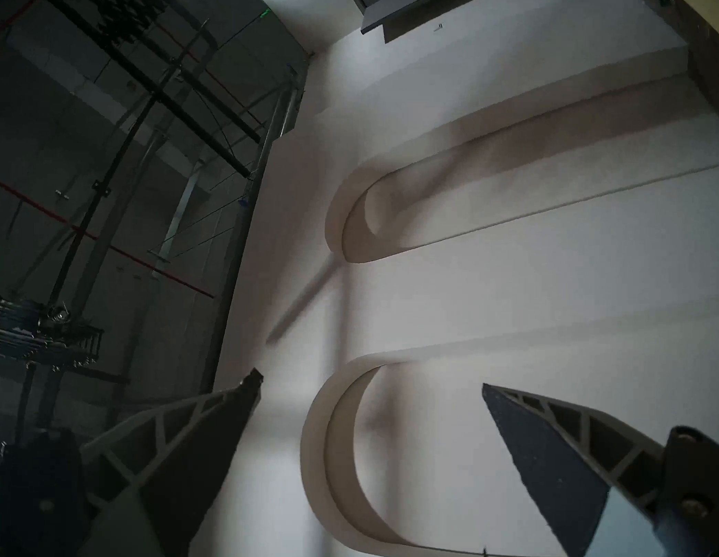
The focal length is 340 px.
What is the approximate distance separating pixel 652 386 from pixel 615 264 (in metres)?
0.458

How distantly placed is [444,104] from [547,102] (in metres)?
0.586

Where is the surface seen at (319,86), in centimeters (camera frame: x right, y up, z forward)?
(-44.4, 208.5, 355.9)

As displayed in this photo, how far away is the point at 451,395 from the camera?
4.556ft

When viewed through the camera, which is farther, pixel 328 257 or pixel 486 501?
pixel 328 257

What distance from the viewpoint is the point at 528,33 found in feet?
5.986

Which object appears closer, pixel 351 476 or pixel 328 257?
pixel 351 476

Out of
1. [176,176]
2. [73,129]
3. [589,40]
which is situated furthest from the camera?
[176,176]

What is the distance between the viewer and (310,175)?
2453 mm

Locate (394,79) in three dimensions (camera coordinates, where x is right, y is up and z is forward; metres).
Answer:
(0.248, 1.472, 2.403)

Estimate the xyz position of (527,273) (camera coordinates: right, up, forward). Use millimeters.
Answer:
(648, 24, 1244)

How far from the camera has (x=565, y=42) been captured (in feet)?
5.350

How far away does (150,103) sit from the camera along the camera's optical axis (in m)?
1.991

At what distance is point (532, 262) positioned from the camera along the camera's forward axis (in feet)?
4.100

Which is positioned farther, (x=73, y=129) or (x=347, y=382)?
(x=73, y=129)

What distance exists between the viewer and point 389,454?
143.1cm

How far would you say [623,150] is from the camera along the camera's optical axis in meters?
1.399

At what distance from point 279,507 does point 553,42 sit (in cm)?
284.5

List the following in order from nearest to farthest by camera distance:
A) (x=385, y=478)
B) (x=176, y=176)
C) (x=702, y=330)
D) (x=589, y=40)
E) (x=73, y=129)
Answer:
(x=702, y=330) → (x=385, y=478) → (x=589, y=40) → (x=73, y=129) → (x=176, y=176)

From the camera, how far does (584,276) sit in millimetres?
1117

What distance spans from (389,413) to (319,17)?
4.317 metres

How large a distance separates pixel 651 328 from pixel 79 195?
192.80 inches

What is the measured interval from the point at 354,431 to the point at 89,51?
5356 mm
